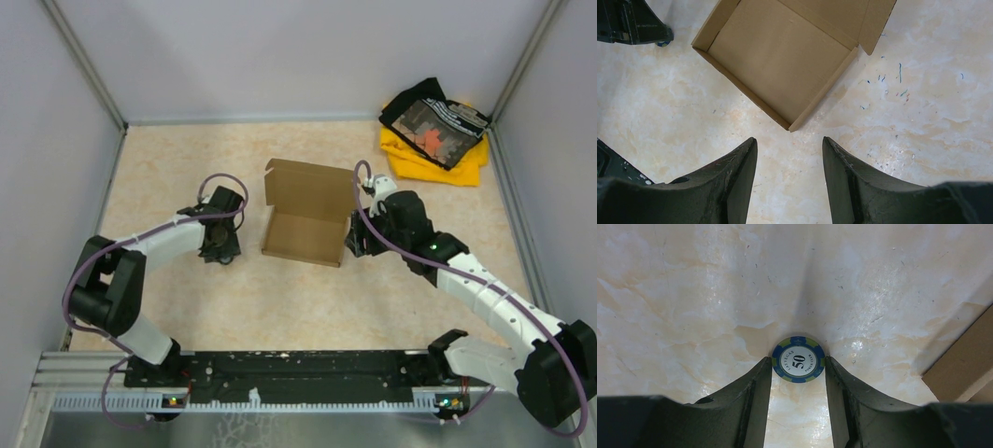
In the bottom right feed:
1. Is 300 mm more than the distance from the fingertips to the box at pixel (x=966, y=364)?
yes
